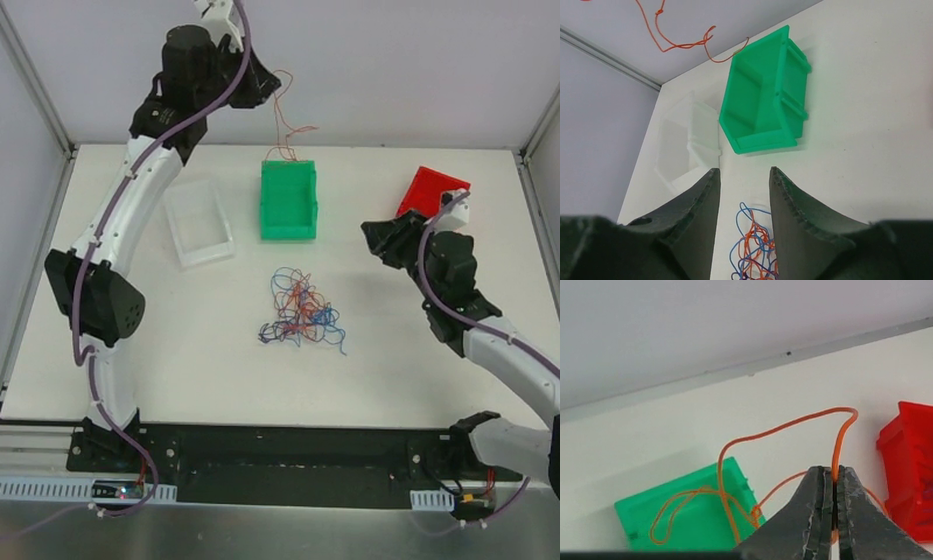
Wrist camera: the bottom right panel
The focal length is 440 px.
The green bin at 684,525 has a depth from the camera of 50 cm.
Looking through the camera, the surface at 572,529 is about 48 cm away.
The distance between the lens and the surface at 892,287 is 62 cm.
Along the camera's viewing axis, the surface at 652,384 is 58 cm out.
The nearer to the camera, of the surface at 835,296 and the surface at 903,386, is the surface at 835,296.
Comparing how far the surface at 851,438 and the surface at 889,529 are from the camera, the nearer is the surface at 889,529.
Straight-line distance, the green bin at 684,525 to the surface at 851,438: 25 cm.
